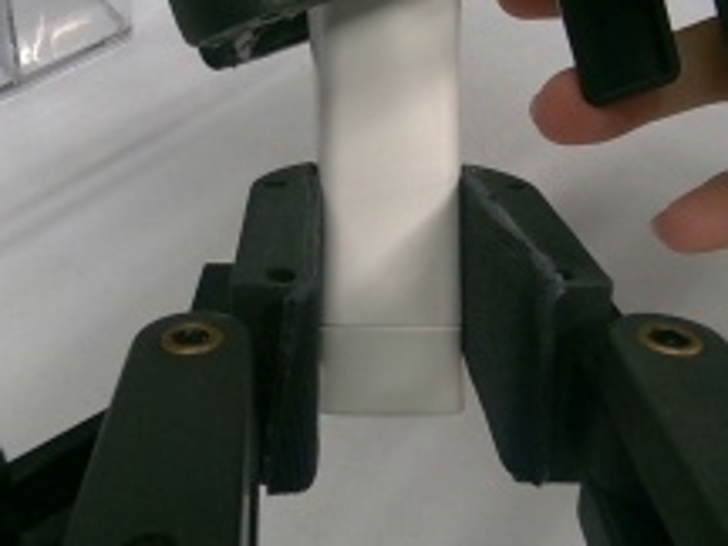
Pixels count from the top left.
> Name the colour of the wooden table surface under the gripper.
The surface is white, and doesn't look wooden.
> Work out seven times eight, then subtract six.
Seven times eight is 56, and subtracting six leaves 50.
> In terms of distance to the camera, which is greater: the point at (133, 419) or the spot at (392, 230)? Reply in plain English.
In this photo, of the point at (133, 419) and the spot at (392, 230), the more distant one is the spot at (392, 230).
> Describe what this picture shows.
A dark gripper's two jaws are on either side of a smooth white object above a white surface, with part of a person's hand at the upper right.
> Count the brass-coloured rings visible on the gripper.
There are two brass-coloured rings on the gripper.
